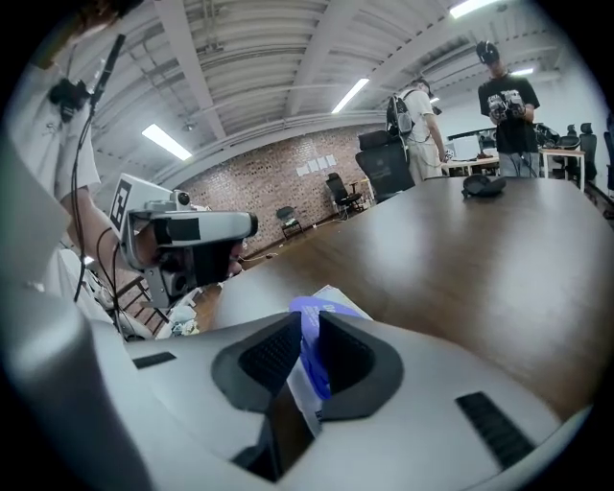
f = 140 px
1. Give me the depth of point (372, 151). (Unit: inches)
About 42.9 inches.
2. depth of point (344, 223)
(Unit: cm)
About 53.7 centimeters.
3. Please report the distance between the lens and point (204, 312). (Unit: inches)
About 74.8 inches.
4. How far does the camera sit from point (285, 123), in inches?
About 105.7 inches.
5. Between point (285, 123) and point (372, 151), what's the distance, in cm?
About 266.9 centimeters.
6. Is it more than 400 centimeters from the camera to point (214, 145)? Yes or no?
No.
